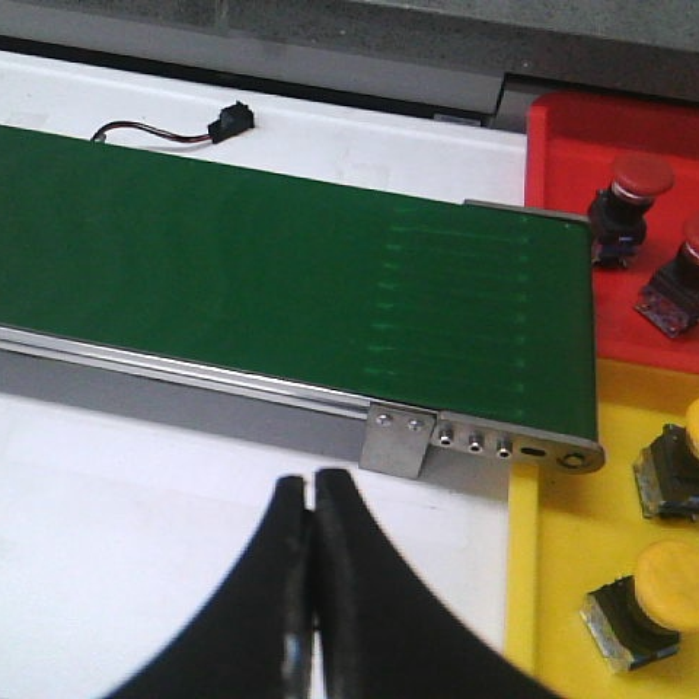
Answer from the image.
### Say the robot moves its gripper 0.6m forward in the direction it's pointing. Would the fingertips end up past where they'd be level with the red button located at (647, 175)?
1) No
2) Yes
2)

### In the photo, compared with the red button, is the yellow tray located at (578, 527) down or up?
1) up
2) down
2)

### Looking at the picture, is the red button to the right or to the left of the fingertips?
1) left
2) right
2)

